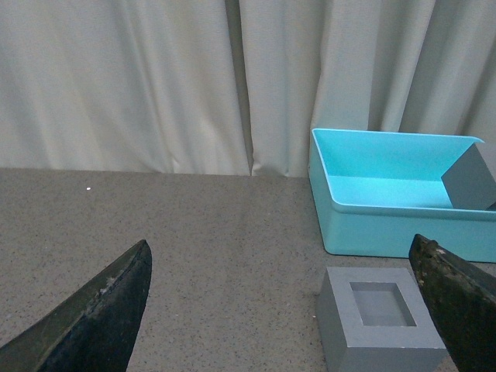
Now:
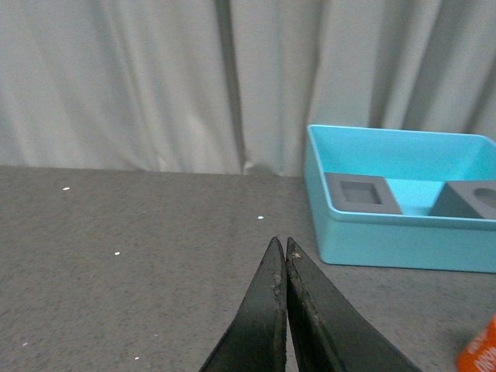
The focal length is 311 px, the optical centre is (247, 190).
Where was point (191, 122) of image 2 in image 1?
[204, 127]
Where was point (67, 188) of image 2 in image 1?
[90, 188]
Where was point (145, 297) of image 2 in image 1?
[165, 282]
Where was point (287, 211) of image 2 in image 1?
[294, 208]
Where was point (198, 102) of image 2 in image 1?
[210, 108]
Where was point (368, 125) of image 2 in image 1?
[368, 128]
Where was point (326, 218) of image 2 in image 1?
[330, 212]
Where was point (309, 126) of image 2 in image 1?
[313, 130]
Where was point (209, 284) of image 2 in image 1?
[223, 272]
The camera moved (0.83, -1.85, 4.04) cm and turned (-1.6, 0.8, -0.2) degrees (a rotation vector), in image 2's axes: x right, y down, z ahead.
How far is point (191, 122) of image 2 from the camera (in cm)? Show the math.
In image 1: (204, 127)
Lens distortion: small
Without the rotation = (204, 127) rotated by (1.6, -0.8, 0.2) degrees = (200, 118)
Shift in x = 200 − 191 = 9 px, too small to triangulate
Depth by eye ≈ 55.5 cm
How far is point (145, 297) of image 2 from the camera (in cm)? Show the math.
In image 1: (165, 282)
Lens distortion: small
Without the rotation = (165, 282) rotated by (1.6, -0.8, 0.2) degrees = (161, 273)
Shift in y = 273 − 297 = -24 px
Pixels from centre = 273 − 190 = 83 px
Depth = (focal length × move down − pixels from centre × move ahead) / shift = (311 × (-1.85) − 83 × 4.04) / (-24) = (-575.35 − 335.32) / (-24) = -910.67 / (-24) = 37.9 cm
